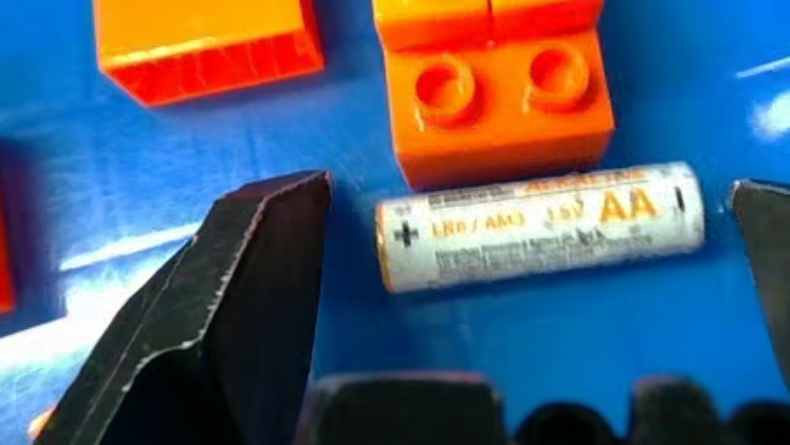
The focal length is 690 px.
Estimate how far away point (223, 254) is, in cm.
6.9
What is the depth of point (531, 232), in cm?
9.8
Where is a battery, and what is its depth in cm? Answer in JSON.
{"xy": [494, 232], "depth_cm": 9.8}
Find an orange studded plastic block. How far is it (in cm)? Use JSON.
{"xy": [202, 18], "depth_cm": 10.2}
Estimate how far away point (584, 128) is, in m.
0.096
